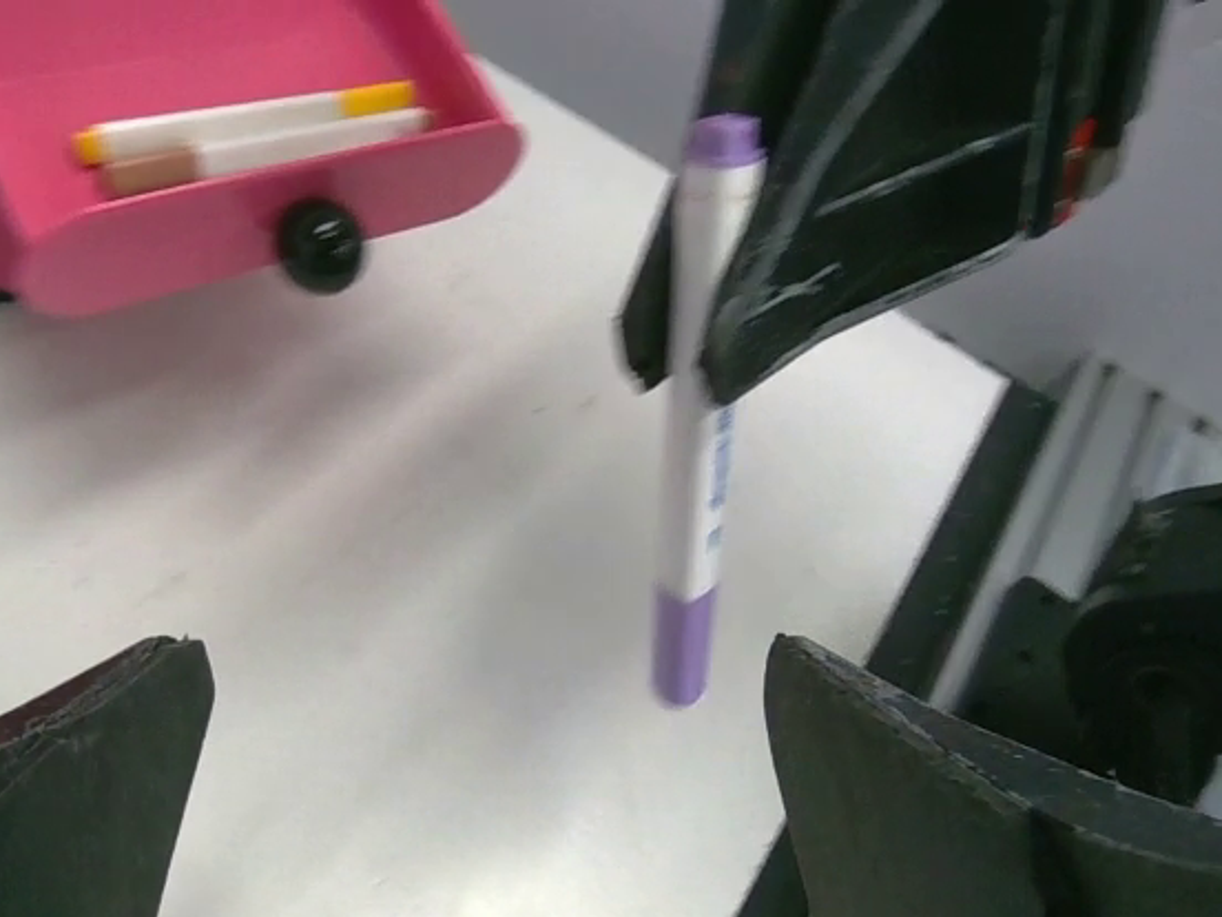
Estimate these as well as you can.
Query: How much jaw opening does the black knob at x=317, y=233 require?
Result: 27 millimeters
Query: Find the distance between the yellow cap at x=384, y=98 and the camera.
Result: 350 millimeters
